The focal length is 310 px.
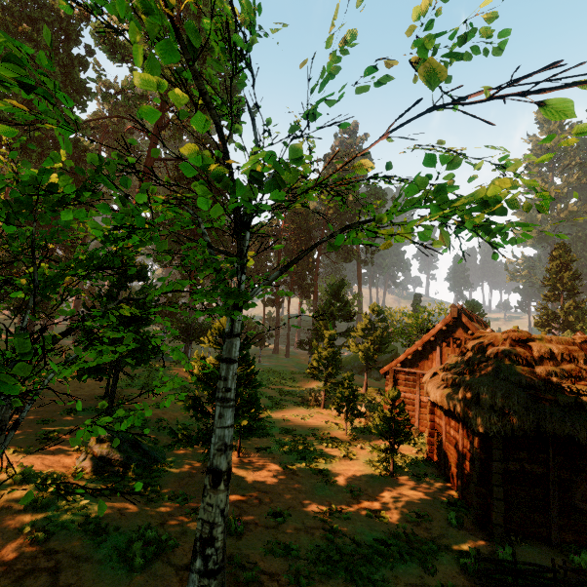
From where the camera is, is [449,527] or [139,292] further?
[139,292]

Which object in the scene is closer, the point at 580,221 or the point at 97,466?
the point at 97,466

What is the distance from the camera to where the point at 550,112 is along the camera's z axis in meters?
2.73

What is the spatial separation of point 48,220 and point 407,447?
18.9 meters

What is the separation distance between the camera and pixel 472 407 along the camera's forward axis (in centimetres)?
1073

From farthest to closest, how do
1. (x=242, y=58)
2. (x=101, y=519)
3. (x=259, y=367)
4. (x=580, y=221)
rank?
(x=580, y=221) → (x=259, y=367) → (x=101, y=519) → (x=242, y=58)

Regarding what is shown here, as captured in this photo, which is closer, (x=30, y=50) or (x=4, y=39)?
(x=4, y=39)

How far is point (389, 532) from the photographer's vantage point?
33.0 ft

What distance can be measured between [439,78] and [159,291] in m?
4.59

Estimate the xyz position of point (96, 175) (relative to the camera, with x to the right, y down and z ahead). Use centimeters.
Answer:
(-337, -202, 525)

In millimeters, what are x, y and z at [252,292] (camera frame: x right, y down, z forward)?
(-945, -41, 7048)

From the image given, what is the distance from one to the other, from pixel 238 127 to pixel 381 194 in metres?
63.7

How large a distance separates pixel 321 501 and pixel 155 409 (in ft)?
41.9

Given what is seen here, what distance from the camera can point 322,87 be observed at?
19.5 ft

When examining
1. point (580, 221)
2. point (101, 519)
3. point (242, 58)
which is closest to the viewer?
point (242, 58)

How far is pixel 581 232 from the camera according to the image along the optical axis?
71.2 meters

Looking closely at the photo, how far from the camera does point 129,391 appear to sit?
76.7ft

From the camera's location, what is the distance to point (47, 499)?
8144 mm

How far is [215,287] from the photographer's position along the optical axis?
5.04 metres

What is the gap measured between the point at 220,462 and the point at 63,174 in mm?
5997

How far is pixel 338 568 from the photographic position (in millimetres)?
8034

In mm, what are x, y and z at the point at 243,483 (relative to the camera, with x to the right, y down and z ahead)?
(-1922, 7188, 12012)

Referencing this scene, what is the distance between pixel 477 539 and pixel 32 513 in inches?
490
